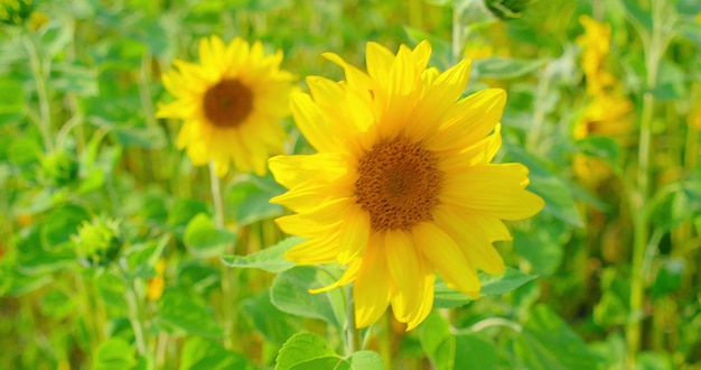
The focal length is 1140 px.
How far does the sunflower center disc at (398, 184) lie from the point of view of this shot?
roughly 72.3cm
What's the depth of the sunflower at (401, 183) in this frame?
roughly 72.4cm
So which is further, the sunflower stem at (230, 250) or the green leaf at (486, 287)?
the sunflower stem
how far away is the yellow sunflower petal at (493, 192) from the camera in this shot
roughly 69.5cm
